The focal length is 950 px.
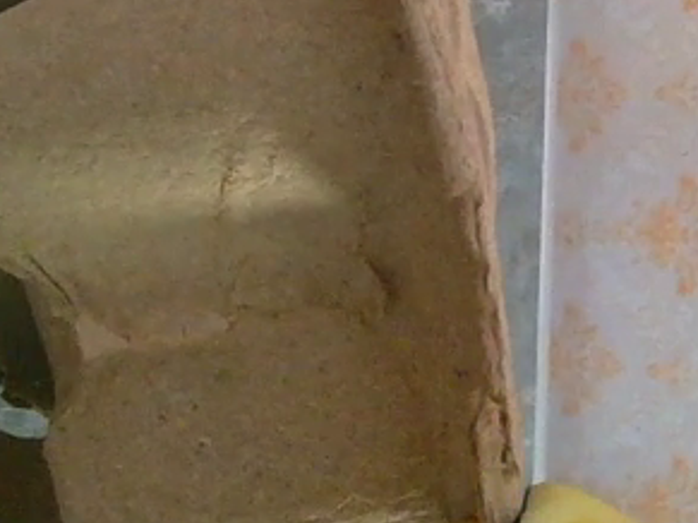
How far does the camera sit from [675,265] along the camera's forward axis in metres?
0.463

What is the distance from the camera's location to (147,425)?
10.3 centimetres

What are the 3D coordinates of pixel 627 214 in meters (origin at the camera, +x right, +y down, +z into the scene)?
(0.145, -0.024, 0.477)

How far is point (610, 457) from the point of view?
0.488 m

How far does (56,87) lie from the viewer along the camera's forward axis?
0.097 meters

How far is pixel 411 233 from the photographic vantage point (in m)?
0.084

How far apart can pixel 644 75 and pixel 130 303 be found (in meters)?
0.417

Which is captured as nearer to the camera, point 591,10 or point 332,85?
point 332,85

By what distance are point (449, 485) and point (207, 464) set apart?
26mm

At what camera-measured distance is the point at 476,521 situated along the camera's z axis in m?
0.087

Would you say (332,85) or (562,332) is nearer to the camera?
(332,85)

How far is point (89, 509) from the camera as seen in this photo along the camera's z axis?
10.6 centimetres

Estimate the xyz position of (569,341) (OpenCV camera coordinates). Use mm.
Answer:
(118, 43, 499)

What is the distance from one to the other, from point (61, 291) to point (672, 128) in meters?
0.412

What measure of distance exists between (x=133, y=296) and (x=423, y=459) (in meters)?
0.035

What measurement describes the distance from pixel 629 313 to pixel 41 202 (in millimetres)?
419

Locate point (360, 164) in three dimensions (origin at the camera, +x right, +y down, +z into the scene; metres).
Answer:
(0.001, -0.009, 0.084)

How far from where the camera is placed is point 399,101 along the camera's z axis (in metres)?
0.081

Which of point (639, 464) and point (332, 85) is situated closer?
point (332, 85)

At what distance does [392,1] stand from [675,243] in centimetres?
41.6

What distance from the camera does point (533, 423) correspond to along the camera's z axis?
16.41 inches
